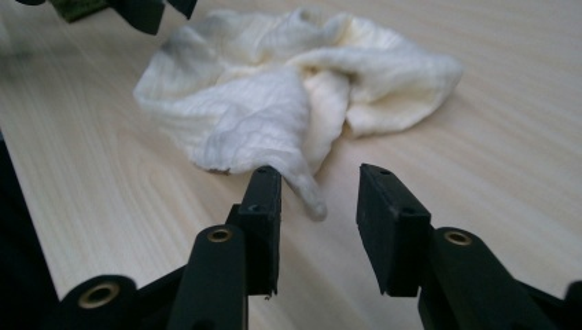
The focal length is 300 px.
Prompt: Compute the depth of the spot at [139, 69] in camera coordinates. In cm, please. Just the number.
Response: 25.6

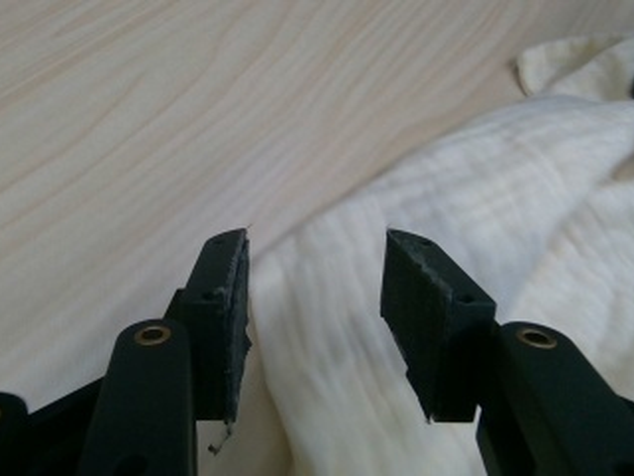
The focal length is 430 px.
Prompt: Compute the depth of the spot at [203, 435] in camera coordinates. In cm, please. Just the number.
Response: 13.0

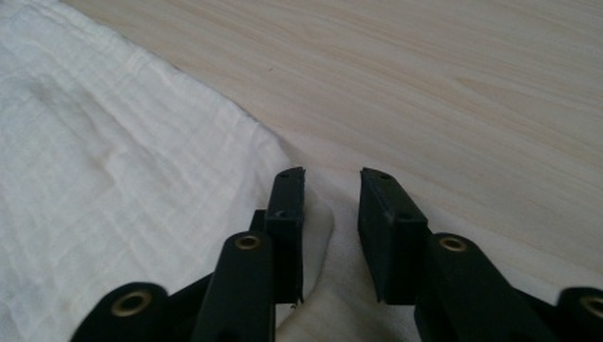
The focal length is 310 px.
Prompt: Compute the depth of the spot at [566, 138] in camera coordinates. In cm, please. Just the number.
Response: 12.2

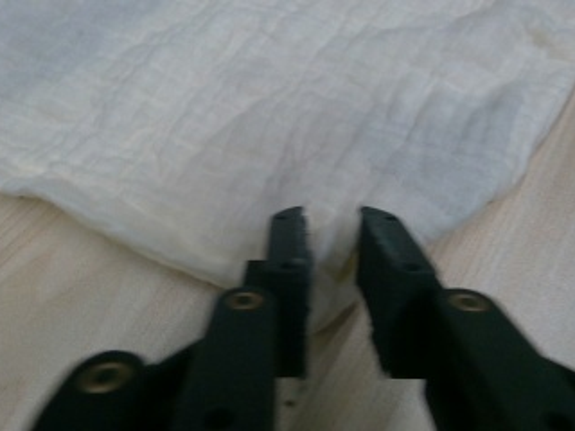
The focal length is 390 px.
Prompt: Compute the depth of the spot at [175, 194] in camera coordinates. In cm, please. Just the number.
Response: 13.1

